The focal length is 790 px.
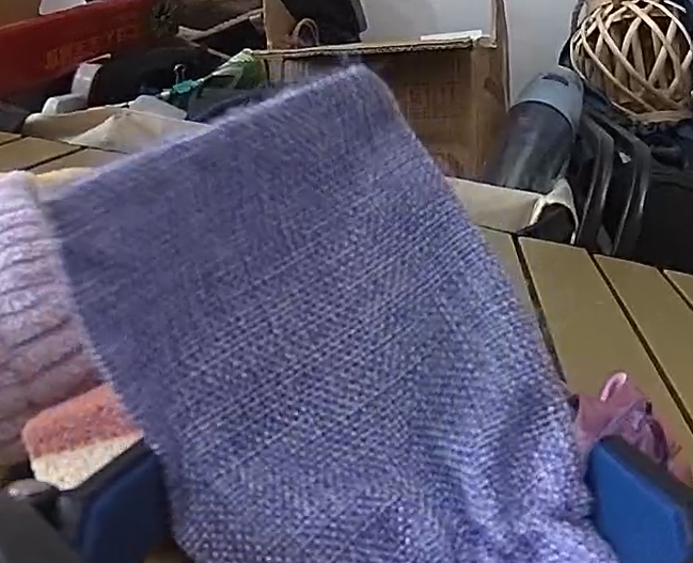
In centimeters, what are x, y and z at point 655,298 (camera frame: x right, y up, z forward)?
(20.5, -1.2, 50.1)

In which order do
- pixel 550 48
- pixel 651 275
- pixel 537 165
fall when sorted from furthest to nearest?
1. pixel 550 48
2. pixel 537 165
3. pixel 651 275

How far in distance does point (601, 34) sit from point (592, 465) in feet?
3.075

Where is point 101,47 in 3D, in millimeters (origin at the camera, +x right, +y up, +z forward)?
(-267, 251, 807)

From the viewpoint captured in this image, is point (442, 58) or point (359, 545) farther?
point (442, 58)

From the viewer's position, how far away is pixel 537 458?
126mm

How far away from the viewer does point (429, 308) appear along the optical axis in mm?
142

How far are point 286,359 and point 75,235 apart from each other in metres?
0.042

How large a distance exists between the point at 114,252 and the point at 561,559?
8.8 centimetres

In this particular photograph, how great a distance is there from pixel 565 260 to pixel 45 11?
0.783 metres

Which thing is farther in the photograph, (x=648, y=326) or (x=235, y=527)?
(x=648, y=326)

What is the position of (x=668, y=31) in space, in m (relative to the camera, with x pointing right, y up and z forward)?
(0.405, 0.315, 0.909)

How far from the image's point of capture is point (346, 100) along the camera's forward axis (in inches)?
6.15

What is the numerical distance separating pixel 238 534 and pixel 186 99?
67.0 centimetres

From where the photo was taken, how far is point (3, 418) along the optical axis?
0.649 ft

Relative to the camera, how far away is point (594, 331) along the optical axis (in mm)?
424

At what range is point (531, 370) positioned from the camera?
0.135 metres

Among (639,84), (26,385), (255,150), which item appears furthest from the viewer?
(639,84)

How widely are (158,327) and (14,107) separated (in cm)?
66.7

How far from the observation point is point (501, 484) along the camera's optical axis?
0.125m

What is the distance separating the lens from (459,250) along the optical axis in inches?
5.82

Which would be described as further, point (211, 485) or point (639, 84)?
point (639, 84)

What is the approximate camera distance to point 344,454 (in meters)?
0.130
